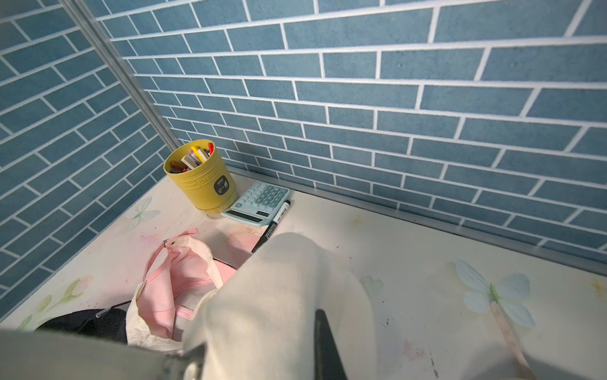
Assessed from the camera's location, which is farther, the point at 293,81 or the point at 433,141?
the point at 293,81

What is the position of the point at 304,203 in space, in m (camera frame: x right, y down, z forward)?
(-0.003, 0.016, 0.542)

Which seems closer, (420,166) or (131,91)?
(420,166)

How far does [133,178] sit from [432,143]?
863 mm

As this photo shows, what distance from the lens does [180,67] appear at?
20.18 inches

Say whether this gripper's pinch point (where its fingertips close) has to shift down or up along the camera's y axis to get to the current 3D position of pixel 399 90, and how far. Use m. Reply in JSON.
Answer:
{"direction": "up", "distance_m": 0.204}

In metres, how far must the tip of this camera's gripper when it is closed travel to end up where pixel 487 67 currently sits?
0.346

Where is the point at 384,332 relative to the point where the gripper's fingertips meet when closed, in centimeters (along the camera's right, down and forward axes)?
(12.7, 15.3, 25.0)

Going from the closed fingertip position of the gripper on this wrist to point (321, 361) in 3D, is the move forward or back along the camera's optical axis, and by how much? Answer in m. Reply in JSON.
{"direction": "back", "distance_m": 0.026}

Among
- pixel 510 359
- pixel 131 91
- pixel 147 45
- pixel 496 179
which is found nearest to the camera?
pixel 510 359

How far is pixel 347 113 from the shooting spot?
394mm

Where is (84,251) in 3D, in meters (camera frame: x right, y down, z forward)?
(-0.603, 0.138, 0.577)

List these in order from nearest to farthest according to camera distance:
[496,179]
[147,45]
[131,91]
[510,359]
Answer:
[510,359] → [496,179] → [147,45] → [131,91]

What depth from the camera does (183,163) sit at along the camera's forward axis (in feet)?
1.668

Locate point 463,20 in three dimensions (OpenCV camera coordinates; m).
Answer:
(0.183, -0.190, 0.247)

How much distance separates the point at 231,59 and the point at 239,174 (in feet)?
1.055

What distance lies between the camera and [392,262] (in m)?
0.414

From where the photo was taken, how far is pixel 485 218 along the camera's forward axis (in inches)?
16.08

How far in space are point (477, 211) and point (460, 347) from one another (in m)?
0.226

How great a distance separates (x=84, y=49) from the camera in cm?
55.0

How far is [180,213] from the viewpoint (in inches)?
23.70

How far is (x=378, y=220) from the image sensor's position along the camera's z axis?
47.7 cm

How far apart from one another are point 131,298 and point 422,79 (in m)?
0.675

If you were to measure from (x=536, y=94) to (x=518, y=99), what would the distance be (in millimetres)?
17

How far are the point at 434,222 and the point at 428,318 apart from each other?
0.639 feet

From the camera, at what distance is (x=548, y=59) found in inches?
9.30

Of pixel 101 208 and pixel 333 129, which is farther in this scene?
pixel 101 208
